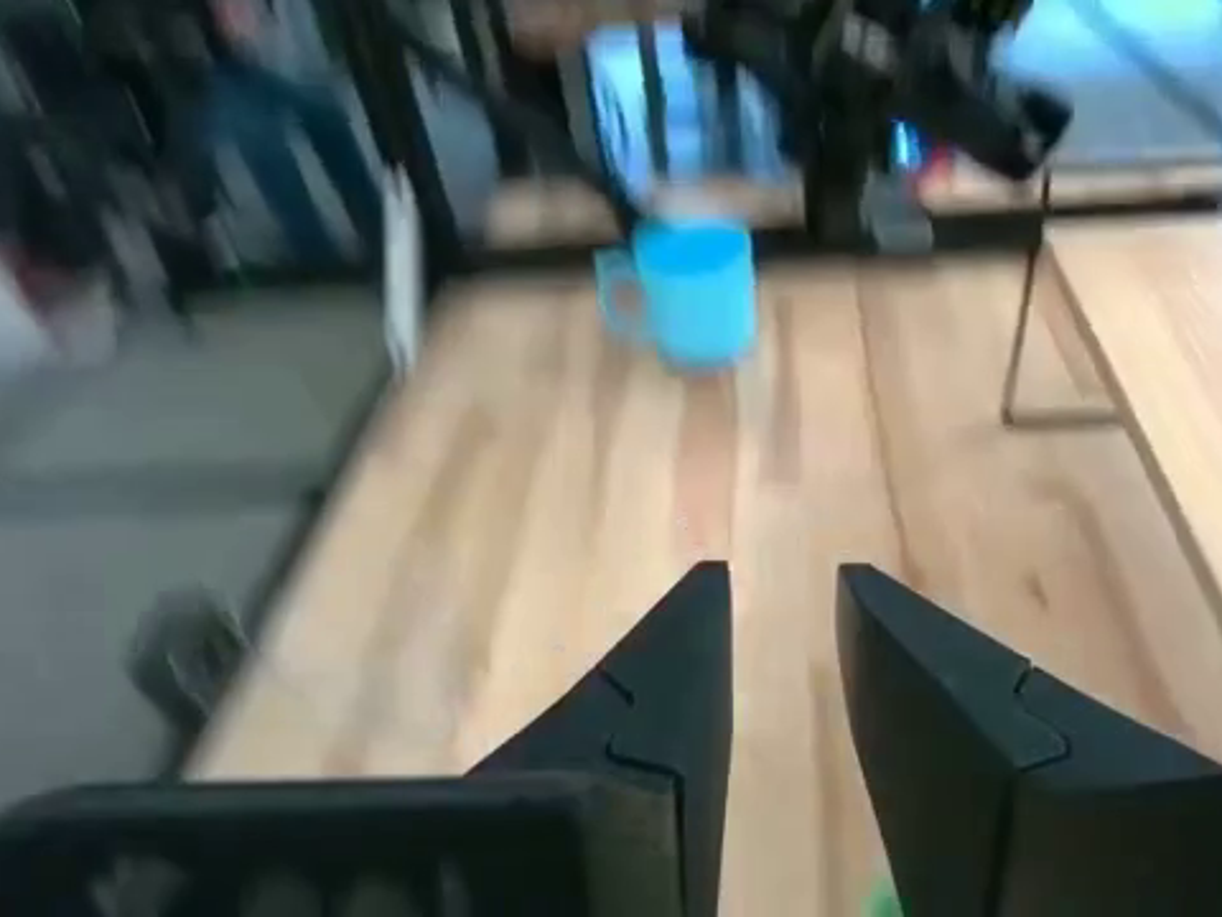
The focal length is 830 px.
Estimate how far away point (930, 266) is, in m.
0.73
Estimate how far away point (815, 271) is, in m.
0.74
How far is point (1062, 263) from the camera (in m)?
0.44
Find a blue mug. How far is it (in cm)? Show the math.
Position in the image: (686, 263)
Endpoints: (675, 222), (675, 365)
Size in the image = 365 − 222 = 143 px
True size ≈ 10.5 cm
Distance from the camera = focal length × true size / size in the image = 830 × 10.5 / 143 = 60.9 cm
